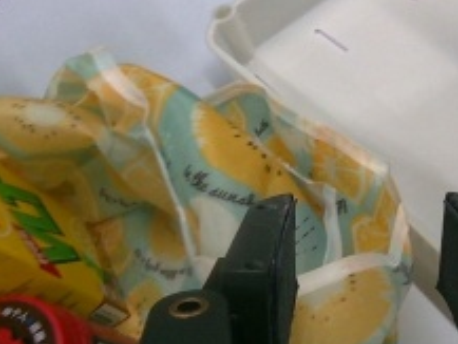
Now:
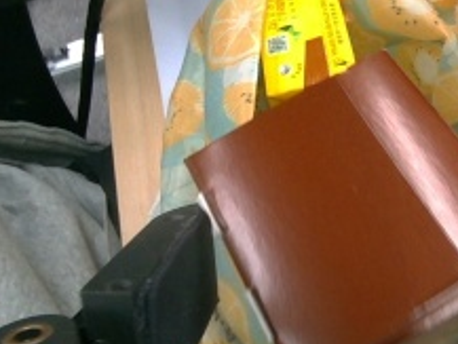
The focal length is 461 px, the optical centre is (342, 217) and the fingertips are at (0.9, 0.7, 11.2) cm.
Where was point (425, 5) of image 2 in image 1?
[57, 112]
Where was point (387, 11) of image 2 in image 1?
[21, 133]
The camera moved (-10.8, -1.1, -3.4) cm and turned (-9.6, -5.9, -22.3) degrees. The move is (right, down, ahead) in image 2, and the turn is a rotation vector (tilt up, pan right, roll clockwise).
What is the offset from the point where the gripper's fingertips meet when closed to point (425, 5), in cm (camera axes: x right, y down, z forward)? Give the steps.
Same point in image 1: (57, 112)
Lens distortion: small
Without the rotation = (57, 112) rotated by (9.6, 5.9, 22.3) degrees = (176, -59)
Parallax in x = 176 - 425 = -249 px
Pixels from centre = 176 - 342 = -166 px
Depth = (focal length × move right - pixels from centre × move ahead) / parallax = (461 × (-10.8) - (-166) × (-3.4)) / (-249) = (-4978.8 - 564.4) / (-249) = -5543.2 / (-249) = 22.3 cm
Right of the camera = (x - centre x) × depth / focal length = (425 - 342) × 22.3 / 461 = 4.0 cm
Down from the camera = (y - centre y) × depth / focal length = (5 - 217) × 22.3 / 461 = -10.3 cm
Offset = (right, down, depth) - fingertips = (4.0, -10.3, 22.3) - (0.9, 0.7, 11.2) = (3.1, -11.0, 11.1) cm
Between the fingers? no
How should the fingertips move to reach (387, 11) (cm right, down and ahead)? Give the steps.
Same point in image 1: (21, 133)
Lens distortion: small
Without the rotation = (21, 133) rotated by (9.6, 5.9, 22.3) degrees = (137, -50)
Parallax in x = 137 - 387 = -250 px
Pixels from centre = 137 - 342 = -205 px
Depth = (focal length × move right - pixels from centre × move ahead) / parallax = (461 × (-10.8) - (-205) × (-3.4)) / (-250) = (-4978.8 - 697) / (-250) = -5675.8 / (-250) = 22.7 cm
Right of the camera = (x - centre x) × depth / focal length = (387 - 342) × 22.7 / 461 = 2.2 cm
Down from the camera = (y - centre y) × depth / focal length = (11 - 217) × 22.7 / 461 = -10.1 cm
Offset = (right, down, depth) - fingertips = (2.2, -10.1, 22.7) - (0.9, 0.7, 11.2) = (1.3, -10.8, 11.5) cm
Between the fingers? no
